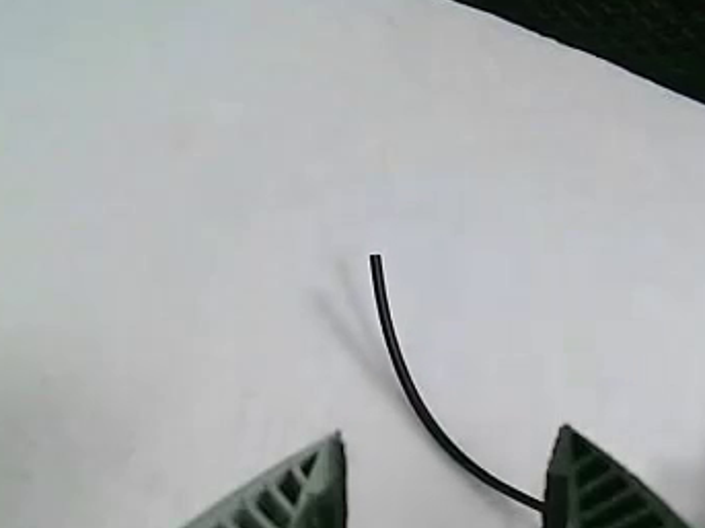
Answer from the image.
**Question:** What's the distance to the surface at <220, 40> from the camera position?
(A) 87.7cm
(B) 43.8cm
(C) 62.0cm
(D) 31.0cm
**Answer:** (B)

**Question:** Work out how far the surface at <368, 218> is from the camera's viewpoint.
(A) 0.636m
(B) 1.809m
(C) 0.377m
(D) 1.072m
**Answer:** (C)

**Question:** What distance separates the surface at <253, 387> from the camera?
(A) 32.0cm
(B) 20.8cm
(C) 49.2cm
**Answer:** (A)

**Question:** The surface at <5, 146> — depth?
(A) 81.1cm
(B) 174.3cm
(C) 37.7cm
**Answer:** (C)

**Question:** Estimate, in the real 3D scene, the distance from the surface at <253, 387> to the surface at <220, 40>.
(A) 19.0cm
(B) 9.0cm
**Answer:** (A)

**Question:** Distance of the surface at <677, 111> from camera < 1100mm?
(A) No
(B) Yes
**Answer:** (B)

